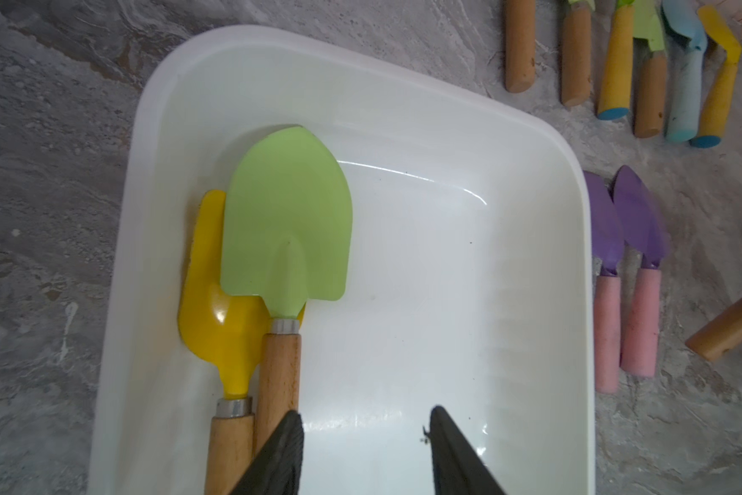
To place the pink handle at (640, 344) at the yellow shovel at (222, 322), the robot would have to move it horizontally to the left in the image.
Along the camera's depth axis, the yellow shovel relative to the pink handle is closer.
